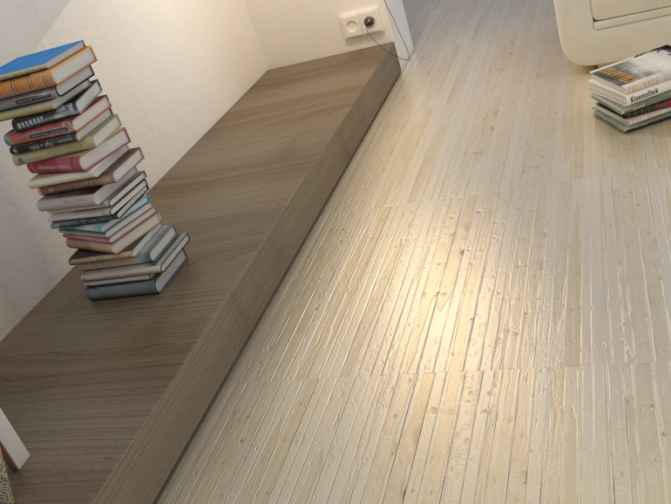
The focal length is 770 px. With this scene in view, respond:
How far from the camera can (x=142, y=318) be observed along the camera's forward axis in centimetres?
209

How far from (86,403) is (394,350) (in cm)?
75

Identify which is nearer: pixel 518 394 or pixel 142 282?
pixel 518 394

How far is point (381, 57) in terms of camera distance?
145 inches

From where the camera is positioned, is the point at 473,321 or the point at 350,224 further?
the point at 350,224

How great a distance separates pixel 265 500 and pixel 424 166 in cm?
157

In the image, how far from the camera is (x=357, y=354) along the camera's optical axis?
76.7 inches

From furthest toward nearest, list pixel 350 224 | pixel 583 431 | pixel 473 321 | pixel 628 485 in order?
pixel 350 224, pixel 473 321, pixel 583 431, pixel 628 485

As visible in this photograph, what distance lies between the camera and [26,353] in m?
2.11

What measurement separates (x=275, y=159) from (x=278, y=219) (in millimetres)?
538

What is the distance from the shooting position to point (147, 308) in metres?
2.14

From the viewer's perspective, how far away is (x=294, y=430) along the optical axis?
5.78 feet

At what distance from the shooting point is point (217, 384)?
1964 mm

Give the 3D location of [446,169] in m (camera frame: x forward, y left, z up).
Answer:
(2.76, -0.39, 0.29)

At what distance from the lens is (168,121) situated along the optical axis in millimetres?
3181

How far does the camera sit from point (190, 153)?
128 inches

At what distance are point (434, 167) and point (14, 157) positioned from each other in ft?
4.69

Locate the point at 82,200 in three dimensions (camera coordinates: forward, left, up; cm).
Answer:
(206, 68, 14)

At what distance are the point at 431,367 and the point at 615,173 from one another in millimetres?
984

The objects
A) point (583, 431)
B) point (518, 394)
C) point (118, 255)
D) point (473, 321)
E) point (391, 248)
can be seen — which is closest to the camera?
point (583, 431)

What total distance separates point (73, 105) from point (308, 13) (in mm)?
2169

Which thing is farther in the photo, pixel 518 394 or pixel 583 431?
pixel 518 394

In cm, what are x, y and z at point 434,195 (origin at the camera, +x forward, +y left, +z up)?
(261, -33, 19)
